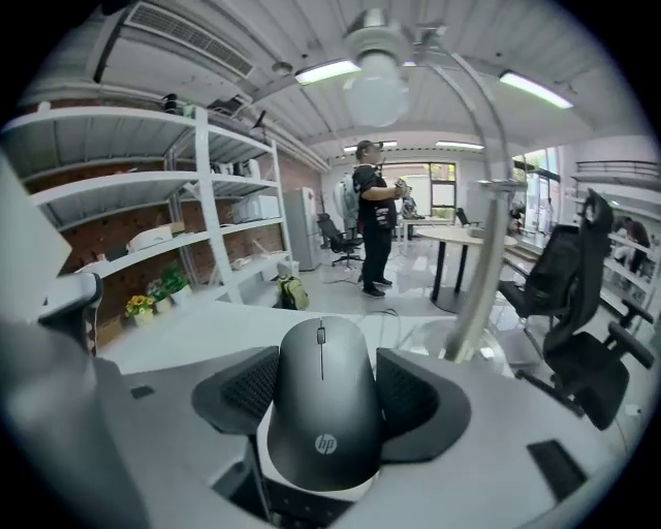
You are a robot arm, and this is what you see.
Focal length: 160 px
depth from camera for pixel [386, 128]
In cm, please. approximately 249.4 centimeters
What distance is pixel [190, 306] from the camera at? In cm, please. approximately 81.4 centimeters
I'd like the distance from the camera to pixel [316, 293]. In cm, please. approximately 204.5 centimeters
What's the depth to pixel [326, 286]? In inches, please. approximately 86.6 inches
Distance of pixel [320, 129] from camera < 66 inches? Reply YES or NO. NO
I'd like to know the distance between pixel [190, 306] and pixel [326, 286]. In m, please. approximately 1.642 meters
